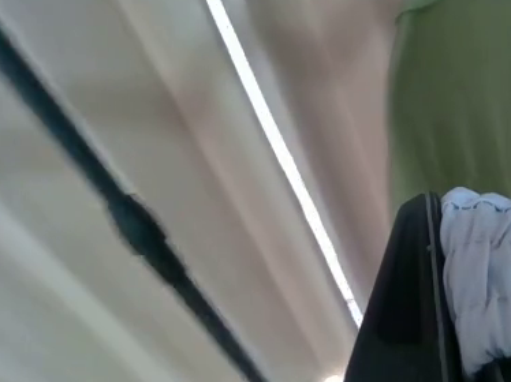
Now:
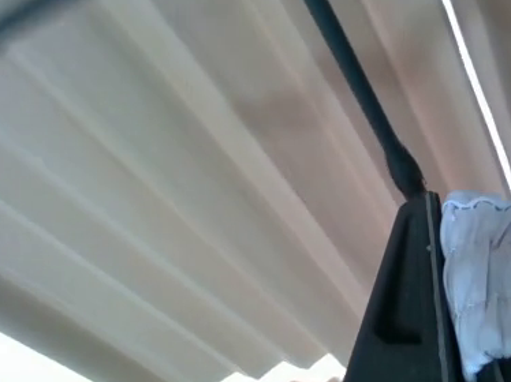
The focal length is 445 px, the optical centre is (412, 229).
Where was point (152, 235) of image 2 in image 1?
out of view
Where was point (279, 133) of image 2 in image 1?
[24, 171]
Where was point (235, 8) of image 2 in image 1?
out of view
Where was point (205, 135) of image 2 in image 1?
out of view
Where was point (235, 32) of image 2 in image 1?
out of view
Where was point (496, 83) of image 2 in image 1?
[297, 132]
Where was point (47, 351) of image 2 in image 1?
out of view
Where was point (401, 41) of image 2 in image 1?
[180, 76]
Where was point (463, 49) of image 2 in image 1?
[257, 92]
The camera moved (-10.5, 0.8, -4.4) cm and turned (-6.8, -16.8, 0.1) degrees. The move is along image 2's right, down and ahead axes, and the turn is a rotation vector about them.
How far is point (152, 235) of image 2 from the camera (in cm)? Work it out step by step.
Match in image 1: out of view, so can't triangulate
Depth by eye ≈ 88.4 cm
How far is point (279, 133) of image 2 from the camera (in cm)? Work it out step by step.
Match in image 1: (24, 171)
Lens distortion: too large to triangulate
Depth by eye ≈ 72.4 cm
